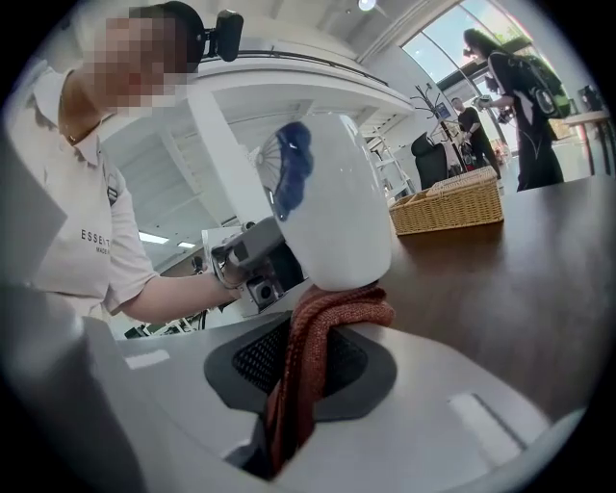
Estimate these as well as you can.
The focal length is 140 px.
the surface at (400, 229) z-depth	40.7 cm
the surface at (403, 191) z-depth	184.0 cm
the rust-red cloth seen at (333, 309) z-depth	7.9 cm
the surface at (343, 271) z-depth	7.3 cm
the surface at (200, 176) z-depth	215.9 cm
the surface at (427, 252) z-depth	26.3 cm
